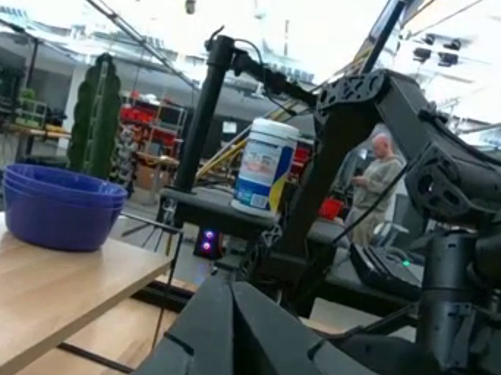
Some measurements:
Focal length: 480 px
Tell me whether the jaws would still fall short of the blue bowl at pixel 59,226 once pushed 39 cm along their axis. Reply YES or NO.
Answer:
NO
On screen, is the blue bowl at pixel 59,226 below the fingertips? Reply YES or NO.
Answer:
NO
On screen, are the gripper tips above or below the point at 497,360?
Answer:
above
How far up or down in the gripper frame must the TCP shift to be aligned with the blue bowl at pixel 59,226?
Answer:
down 9.9 cm
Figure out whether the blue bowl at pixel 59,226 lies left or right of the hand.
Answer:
left
